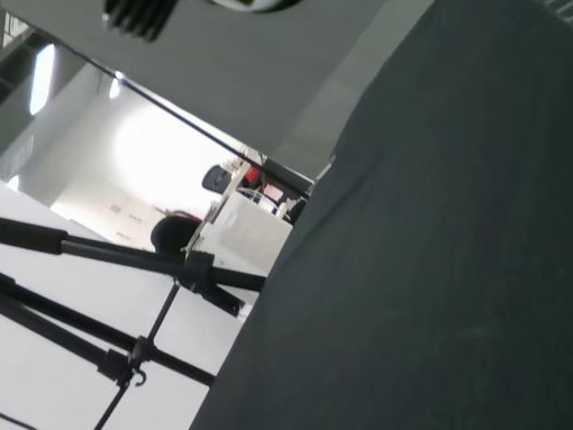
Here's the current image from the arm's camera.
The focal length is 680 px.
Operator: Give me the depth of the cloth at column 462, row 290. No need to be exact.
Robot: Around 26 centimetres
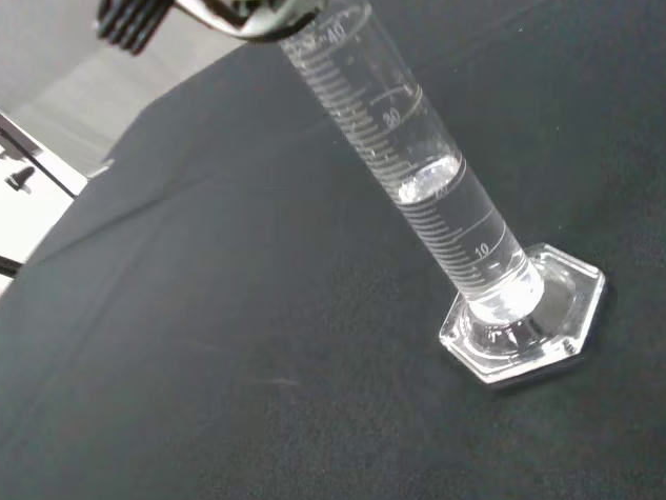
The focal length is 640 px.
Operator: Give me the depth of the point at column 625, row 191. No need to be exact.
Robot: Around 26 centimetres
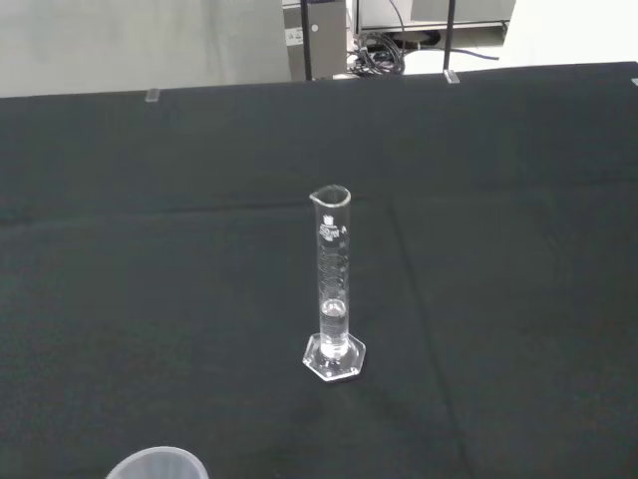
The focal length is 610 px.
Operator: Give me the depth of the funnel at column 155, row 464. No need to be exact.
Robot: Around 39 centimetres
